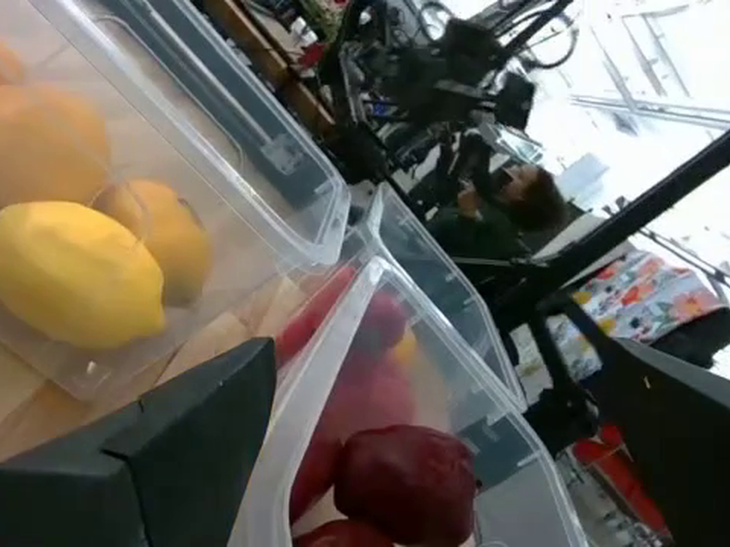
> Note to self: check how much farther the surface at (491, 58) is from the camera than the surface at (475, 415).
23.4cm
> Tell me if the surface at (464, 108) is farther away than the surface at (309, 87).
No
> Let me know the depth of the surface at (11, 84).
18.5cm
> Please tell me whether the surface at (291, 512) or the surface at (663, 157) is farther from the camera.
The surface at (663, 157)
> Please give distance of the surface at (475, 415) from the surface at (663, 157).
489.0cm
> What distance is there between the surface at (309, 87) and the surface at (464, 108)?
140.2cm
